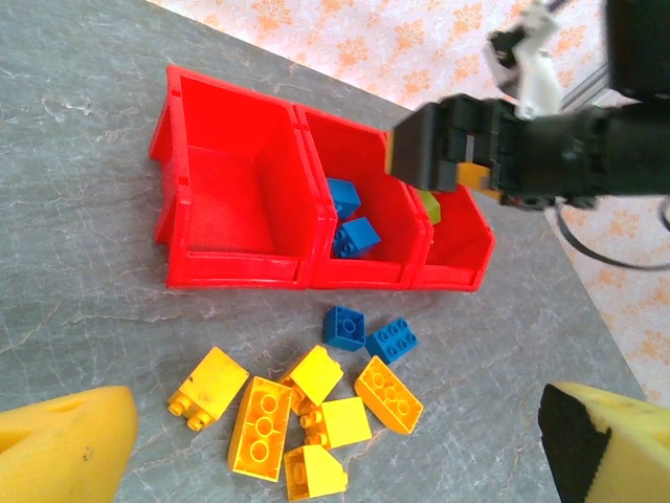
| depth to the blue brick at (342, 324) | 36.8 cm |
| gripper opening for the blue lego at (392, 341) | 3.1 cm |
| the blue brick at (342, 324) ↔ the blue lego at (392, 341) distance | 5.8 cm |
